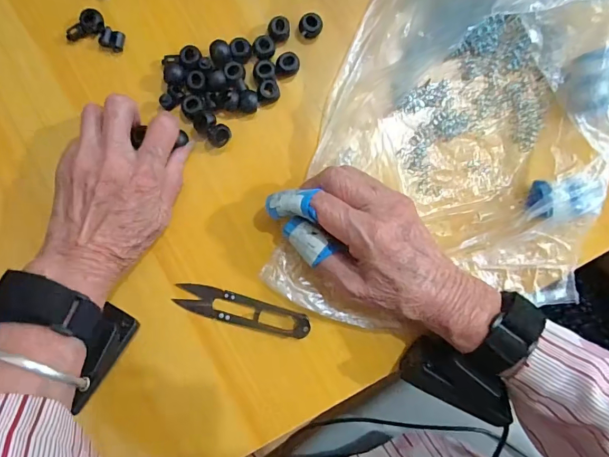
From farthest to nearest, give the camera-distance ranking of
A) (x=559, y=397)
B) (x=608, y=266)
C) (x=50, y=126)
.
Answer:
(x=608, y=266), (x=50, y=126), (x=559, y=397)

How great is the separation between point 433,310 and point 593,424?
10.2 centimetres

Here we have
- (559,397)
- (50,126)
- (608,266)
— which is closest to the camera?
(559,397)

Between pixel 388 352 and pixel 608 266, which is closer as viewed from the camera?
pixel 388 352

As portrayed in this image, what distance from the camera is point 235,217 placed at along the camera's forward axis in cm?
31.2

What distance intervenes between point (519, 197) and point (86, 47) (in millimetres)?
352

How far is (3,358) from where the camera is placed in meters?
0.199

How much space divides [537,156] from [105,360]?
34.2 centimetres

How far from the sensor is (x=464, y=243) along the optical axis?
32.1 cm

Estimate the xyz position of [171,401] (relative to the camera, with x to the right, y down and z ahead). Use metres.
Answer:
(-0.103, 0.133, 0.306)

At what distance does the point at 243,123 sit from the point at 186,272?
0.404ft

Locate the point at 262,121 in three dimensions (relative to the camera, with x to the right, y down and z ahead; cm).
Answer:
(-3.4, -8.3, 31.5)

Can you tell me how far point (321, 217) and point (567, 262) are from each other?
0.189 m

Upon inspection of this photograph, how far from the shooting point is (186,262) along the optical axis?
0.999 feet

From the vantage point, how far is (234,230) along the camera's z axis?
0.311 meters

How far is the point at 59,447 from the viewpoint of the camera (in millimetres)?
189

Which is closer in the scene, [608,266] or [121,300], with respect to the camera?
[121,300]

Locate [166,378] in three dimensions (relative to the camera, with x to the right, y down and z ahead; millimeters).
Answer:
(-107, 116, 306)

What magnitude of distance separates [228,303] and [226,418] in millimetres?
87

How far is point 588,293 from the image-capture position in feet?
2.731

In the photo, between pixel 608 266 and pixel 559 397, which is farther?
pixel 608 266

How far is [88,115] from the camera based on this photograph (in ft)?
0.866

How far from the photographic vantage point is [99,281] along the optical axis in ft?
0.826
